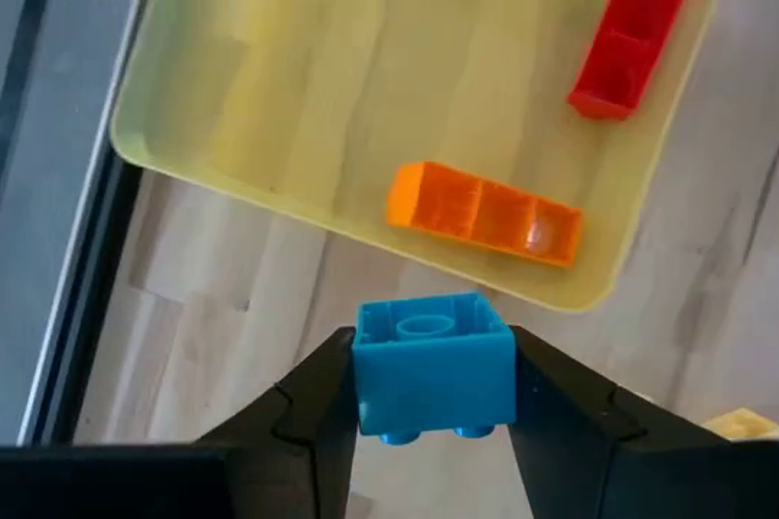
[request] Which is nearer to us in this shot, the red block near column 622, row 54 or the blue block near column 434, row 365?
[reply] The blue block
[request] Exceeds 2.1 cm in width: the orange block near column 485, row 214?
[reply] Yep
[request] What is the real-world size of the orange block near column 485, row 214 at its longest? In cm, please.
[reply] Around 9.9 cm
